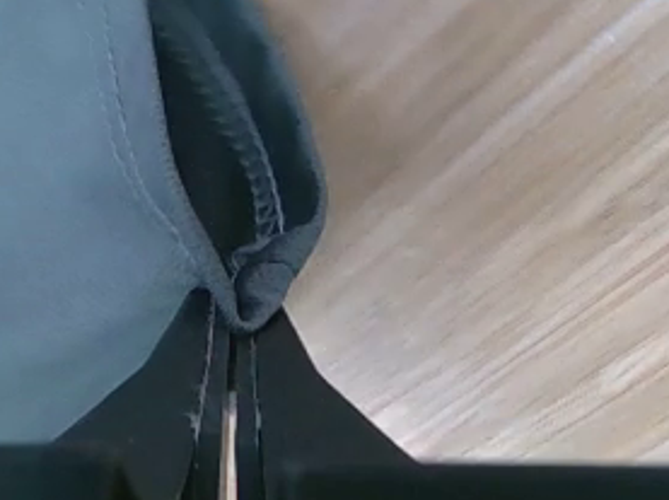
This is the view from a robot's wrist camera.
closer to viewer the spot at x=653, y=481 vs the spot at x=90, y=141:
the spot at x=653, y=481
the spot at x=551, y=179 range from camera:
0.16m
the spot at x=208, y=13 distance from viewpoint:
0.17m
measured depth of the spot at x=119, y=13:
0.17m
